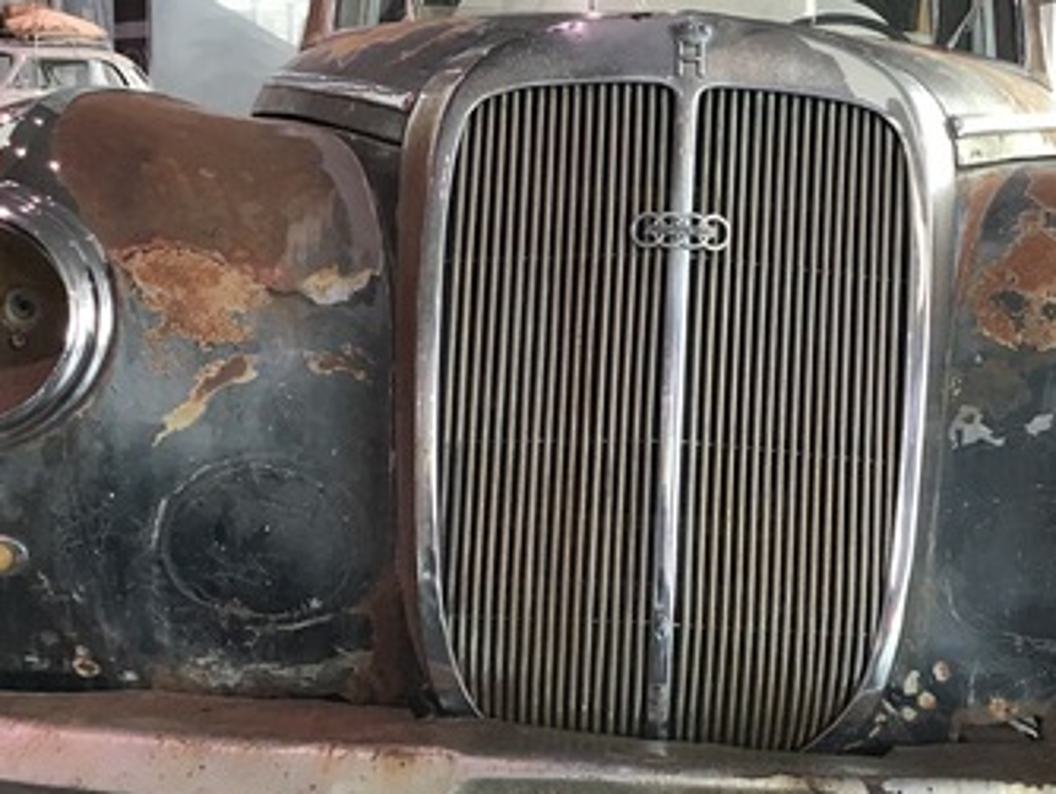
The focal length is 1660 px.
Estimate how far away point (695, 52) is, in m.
1.640
